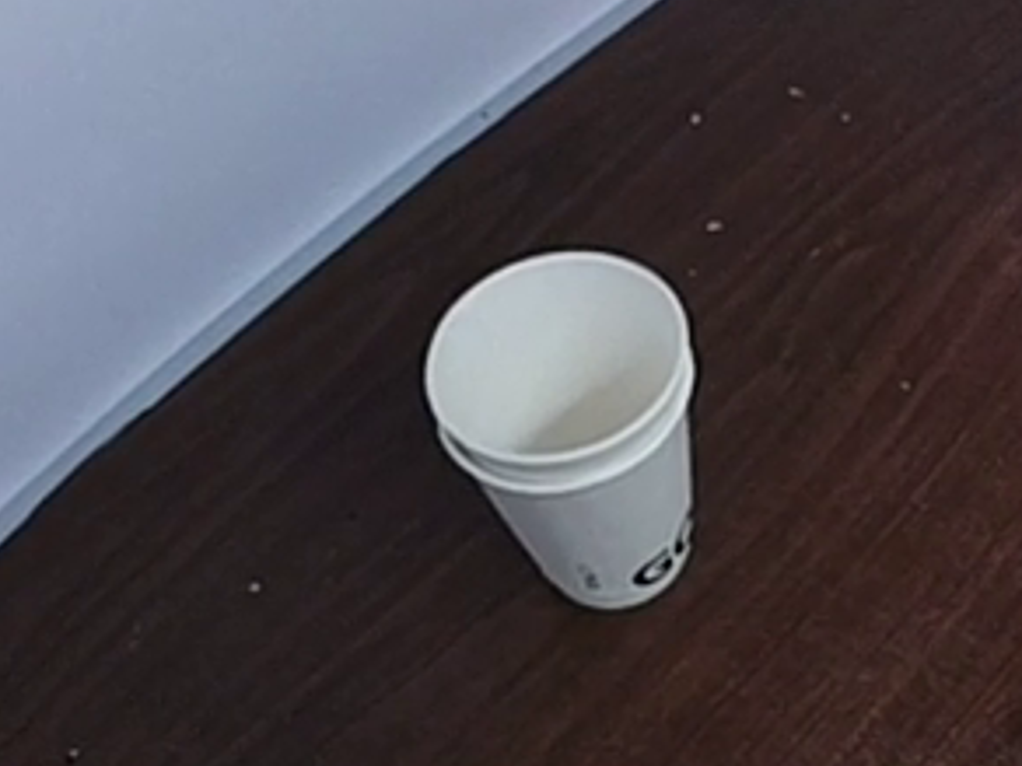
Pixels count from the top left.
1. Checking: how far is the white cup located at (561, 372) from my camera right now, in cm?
41.8 cm
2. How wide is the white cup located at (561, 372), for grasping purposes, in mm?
80 mm
